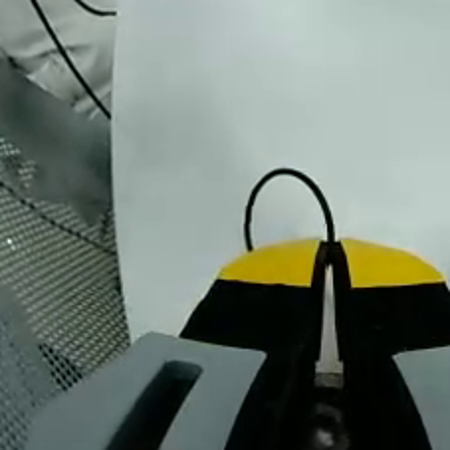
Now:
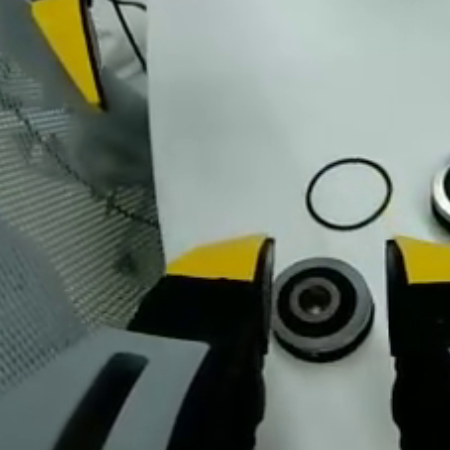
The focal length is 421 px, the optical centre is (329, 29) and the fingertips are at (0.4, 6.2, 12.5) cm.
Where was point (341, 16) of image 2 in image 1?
[325, 9]
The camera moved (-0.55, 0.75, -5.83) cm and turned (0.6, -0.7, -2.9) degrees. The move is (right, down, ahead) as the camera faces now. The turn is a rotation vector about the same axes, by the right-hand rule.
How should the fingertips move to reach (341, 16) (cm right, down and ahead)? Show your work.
Match in image 1: (325, 9)
Lens distortion: too large to triangulate
Depth by eye ≈ 33.6 cm
Right of the camera = (x - centre x) × depth / focal length = (341 - 329) × 33.6 / 421 = 1.0 cm
Down from the camera = (y - centre y) × depth / focal length = (16 - 29) × 33.6 / 421 = -1.0 cm
Offset = (right, down, depth) - fingertips = (1.0, -1.0, 33.6) - (0.4, 6.2, 12.5) = (0.6, -7.2, 21.1) cm
If I closed now, would that point be between the fingertips? no
